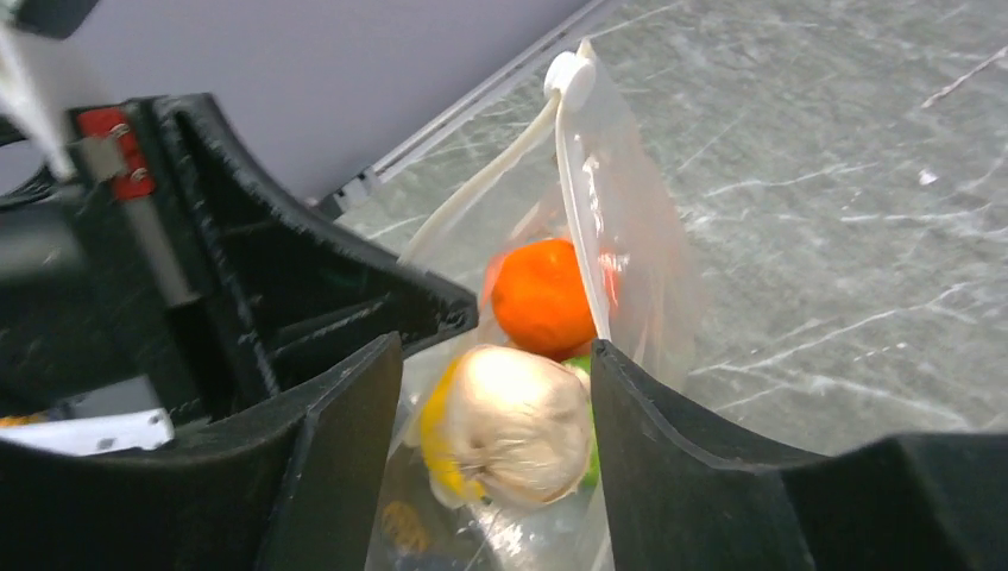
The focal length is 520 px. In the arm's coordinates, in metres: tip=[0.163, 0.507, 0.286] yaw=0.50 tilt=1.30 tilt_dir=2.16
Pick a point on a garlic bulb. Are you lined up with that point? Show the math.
Garlic bulb: at (516, 411)
Going straight down, the gripper lands at: (617, 448)
Gap right in the image: about -0.028 m
Gap up in the image: about 0.003 m
Image right, in the arm's axes = (cos(yaw), sin(yaw)) = (cos(0.50), sin(0.50)) = (0.878, 0.479)
Image up, in the arm's axes = (-sin(yaw), cos(yaw)) = (-0.479, 0.878)
Move = gap right * image right + gap up * image up = -0.028 * (0.878, 0.479) + 0.003 * (-0.479, 0.878) = (-0.026, -0.011) m
Goal = tip + move = (0.163, 0.507) + (-0.026, -0.011) = (0.137, 0.496) m
Length of the move = sqrt((-0.026)^2 + (-0.011)^2) = 0.028 m
Lined up (within 0.02 m)? 0.028 >= 0.02, so no
